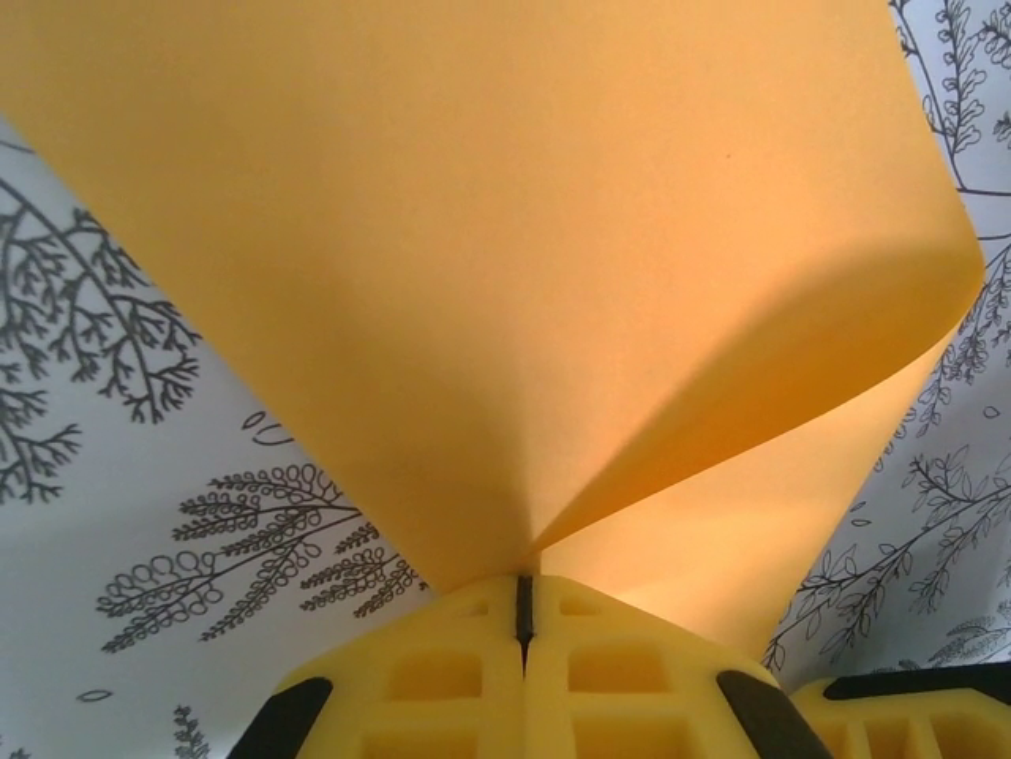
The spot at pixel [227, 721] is 0 millimetres above the bed.
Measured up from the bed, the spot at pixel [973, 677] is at 22 millimetres.
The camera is 71 millimetres above the bed.
